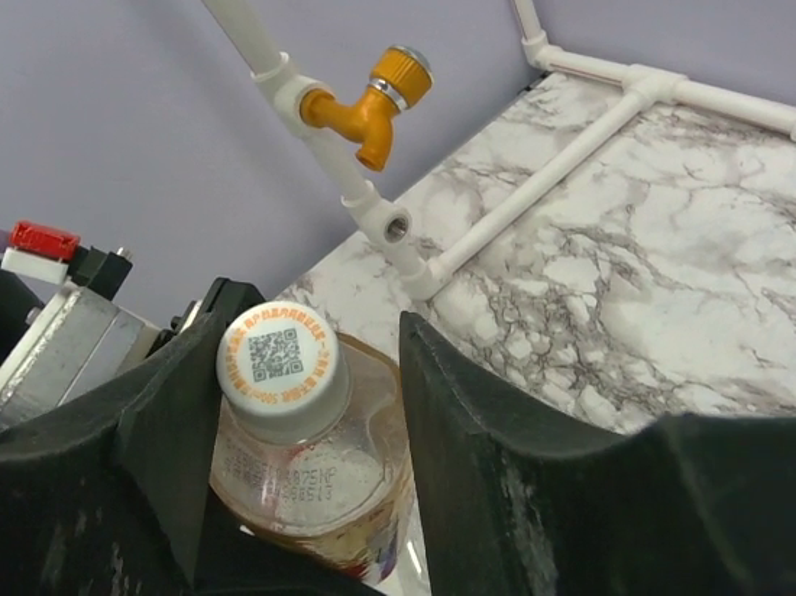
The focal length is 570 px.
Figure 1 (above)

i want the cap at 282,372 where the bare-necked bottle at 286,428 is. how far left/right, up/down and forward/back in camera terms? Right 0.001 m, down 0.013 m, forward 0.001 m.
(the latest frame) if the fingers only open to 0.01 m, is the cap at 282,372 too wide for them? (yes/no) Yes.
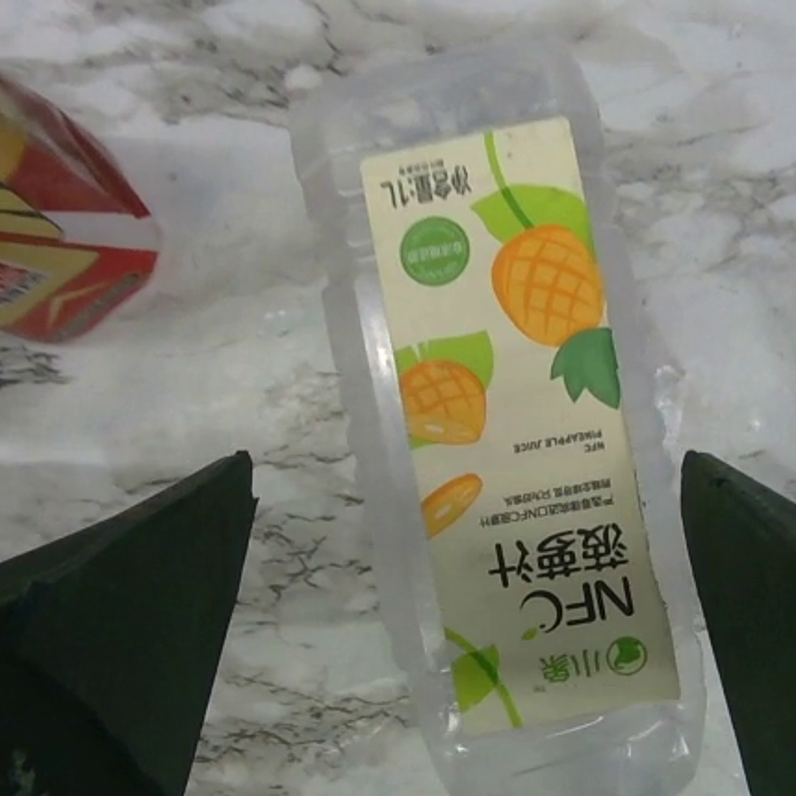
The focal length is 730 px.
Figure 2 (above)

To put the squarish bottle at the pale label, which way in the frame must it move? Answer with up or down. Down.
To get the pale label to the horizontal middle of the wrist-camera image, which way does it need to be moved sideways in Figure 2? Left.
